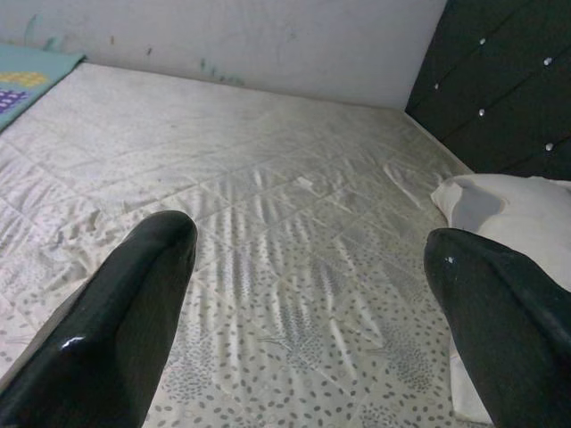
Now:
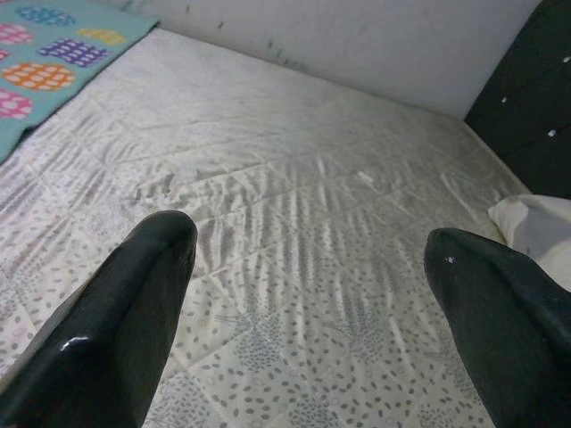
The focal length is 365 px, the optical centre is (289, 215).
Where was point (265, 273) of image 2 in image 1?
[197, 297]
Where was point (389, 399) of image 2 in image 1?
[329, 405]
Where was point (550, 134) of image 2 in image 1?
[480, 113]
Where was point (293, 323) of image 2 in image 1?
[227, 344]
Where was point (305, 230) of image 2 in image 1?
[240, 246]
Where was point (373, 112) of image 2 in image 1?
[313, 116]
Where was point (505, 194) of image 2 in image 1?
[447, 177]
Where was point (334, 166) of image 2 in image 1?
[271, 176]
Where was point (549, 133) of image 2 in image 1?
[479, 112]
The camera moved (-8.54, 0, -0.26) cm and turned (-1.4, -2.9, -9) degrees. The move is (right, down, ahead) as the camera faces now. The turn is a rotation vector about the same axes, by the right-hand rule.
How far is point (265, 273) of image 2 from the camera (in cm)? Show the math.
In image 1: (197, 297)
Lens distortion: small
Corrected for the turn = (197, 297) rotated by (1.4, 2.9, 9) degrees = (206, 273)
Shift in x = 206 - 265 = -59 px
Pixels from centre = 206 - 289 = -83 px
Depth = (focal length * move right - pixels from centre * move ahead) / shift = (365 * (-8.54) - (-83) * (-0.26)) / (-59) = (-3117.1 - 21.58) / (-59) = -3138.68 / (-59) = 53.2 cm
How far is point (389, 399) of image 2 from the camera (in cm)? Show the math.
In image 1: (329, 405)
Lens distortion: small
Corrected for the turn = (329, 405) rotated by (1.4, 2.9, 9) degrees = (318, 400)
Shift in x = 318 - 389 = -71 px
Pixels from centre = 318 - 289 = 29 px
Depth = (focal length * move right - pixels from centre * move ahead) / shift = (365 * (-8.54) - 29 * (-0.26)) / (-71) = (-3117.1 - (-7.54)) / (-71) = -3109.56 / (-71) = 43.8 cm
